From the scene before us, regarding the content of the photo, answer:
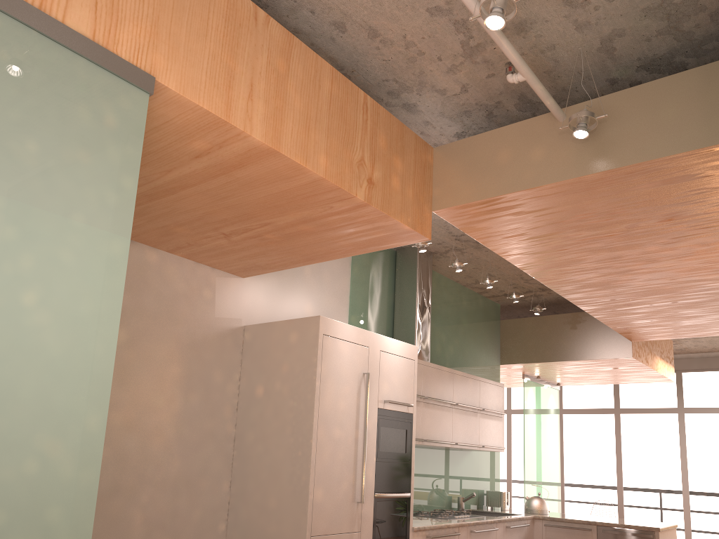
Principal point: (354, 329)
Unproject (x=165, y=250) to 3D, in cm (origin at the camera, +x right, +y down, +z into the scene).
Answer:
(-121, -51, 395)

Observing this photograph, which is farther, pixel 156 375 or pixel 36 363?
pixel 156 375

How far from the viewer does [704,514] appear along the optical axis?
389 inches

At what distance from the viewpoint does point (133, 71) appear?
2.05 meters

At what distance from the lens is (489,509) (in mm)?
7013

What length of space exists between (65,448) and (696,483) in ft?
34.9

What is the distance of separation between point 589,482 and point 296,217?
9.55 m

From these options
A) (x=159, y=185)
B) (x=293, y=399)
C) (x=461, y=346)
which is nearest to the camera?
(x=159, y=185)

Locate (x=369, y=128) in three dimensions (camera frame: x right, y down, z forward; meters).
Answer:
(0.08, -1.02, 3.14)

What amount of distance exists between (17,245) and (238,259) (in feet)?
7.74

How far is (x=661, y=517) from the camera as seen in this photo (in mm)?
10248

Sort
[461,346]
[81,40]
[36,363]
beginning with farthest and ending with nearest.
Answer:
[461,346]
[81,40]
[36,363]

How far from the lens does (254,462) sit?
13.6 feet

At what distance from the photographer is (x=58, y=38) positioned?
6.09ft

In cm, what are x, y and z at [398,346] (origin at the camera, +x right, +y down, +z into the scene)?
(33, 13, 471)

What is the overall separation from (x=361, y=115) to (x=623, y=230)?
1.75 metres

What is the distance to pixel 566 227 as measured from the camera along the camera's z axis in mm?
3707

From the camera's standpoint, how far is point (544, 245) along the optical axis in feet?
13.2

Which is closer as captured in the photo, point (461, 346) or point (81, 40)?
point (81, 40)

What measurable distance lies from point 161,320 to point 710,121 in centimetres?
315

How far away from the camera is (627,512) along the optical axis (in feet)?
34.7

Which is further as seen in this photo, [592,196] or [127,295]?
[127,295]

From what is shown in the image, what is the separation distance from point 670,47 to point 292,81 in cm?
184
